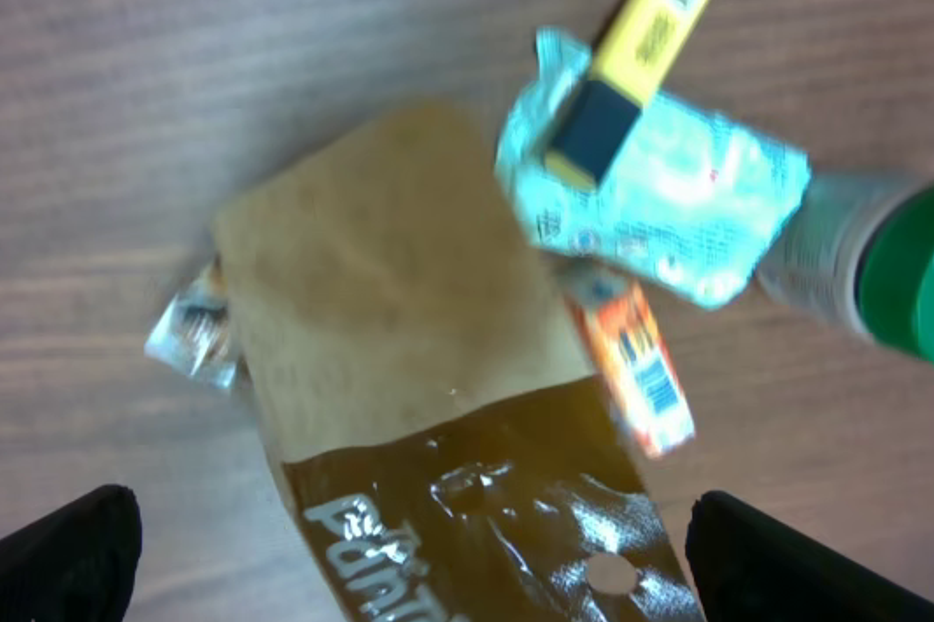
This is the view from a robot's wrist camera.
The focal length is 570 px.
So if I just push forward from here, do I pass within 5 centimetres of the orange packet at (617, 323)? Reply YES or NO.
NO.

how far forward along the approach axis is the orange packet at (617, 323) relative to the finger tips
11.6 centimetres.

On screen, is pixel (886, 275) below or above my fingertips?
Above.

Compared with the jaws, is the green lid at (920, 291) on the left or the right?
Right.

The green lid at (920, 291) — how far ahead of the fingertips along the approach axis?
10.1 centimetres.

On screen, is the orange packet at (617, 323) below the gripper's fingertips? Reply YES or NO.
NO.

